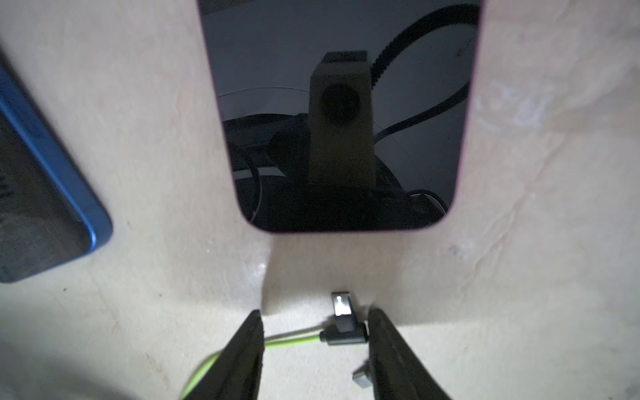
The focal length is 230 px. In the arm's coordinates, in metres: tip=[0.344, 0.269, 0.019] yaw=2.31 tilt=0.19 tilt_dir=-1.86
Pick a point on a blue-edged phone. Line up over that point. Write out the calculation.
Blue-edged phone: pixel (54, 218)
Spot straight below the gripper: (318, 315)
Gap right in the picture ~ -0.105 m
Gap up in the picture ~ 0.042 m
Picture right, in the arm's axes = (cos(yaw), sin(yaw)) = (cos(2.31), sin(2.31)) = (-0.674, 0.739)
Picture up, in the arm's axes = (-sin(yaw), cos(yaw)) = (-0.739, -0.674)
Move = gap right * picture right + gap up * picture up = -0.105 * (-0.674, 0.739) + 0.042 * (-0.739, -0.674) = (0.040, -0.106) m
Target = tip + move = (0.344, 0.269) + (0.040, -0.106) = (0.384, 0.163) m
Length of the move = sqrt(0.040**2 + (-0.106)**2) = 0.113 m
Lined up already (within 0.02 m)? 0.113 >= 0.02, so no
